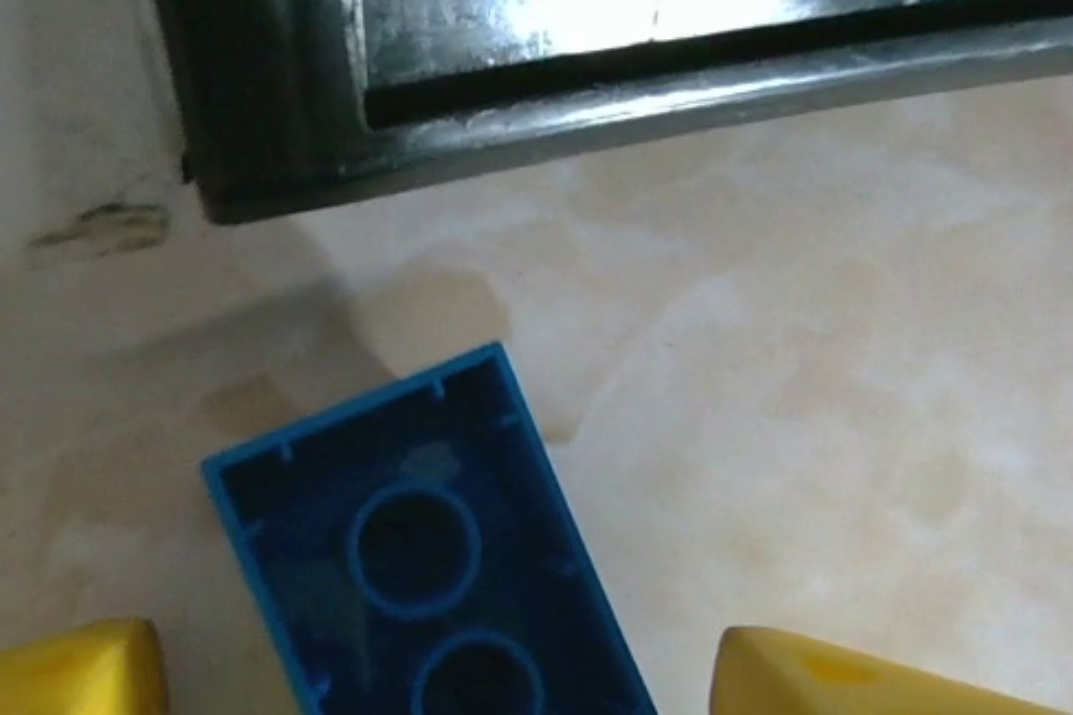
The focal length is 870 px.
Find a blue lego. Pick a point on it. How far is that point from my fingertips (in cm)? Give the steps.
Where the fingertips would meet: at (439, 668), depth: about 9.4 cm
Blue lego: at (478, 707), depth: about 8.6 cm
Ahead = object depth - fingertip depth = 8.6 - 9.4 = -0.8 cm
Right of the fingertips: about 0.4 cm
Down from the fingertips: about 0.1 cm
Straight-line distance = sqrt(ahead^2 + right^2 + down^2) = sqrt((-0.8)^2 + 0.4^2 + 0.1^2) = 0.9 cm
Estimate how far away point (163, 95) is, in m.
0.068
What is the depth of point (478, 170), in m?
0.085
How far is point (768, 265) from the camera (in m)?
0.121
